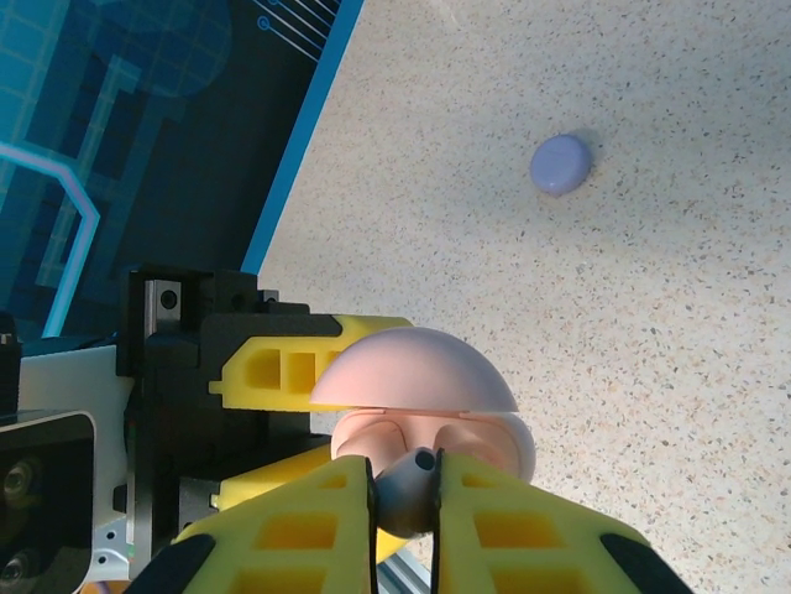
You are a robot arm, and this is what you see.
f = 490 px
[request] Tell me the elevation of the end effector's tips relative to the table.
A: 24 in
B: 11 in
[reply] B
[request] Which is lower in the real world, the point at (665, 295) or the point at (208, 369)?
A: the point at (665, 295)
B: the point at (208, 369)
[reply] A
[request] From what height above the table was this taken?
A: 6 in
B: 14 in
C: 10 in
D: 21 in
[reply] B
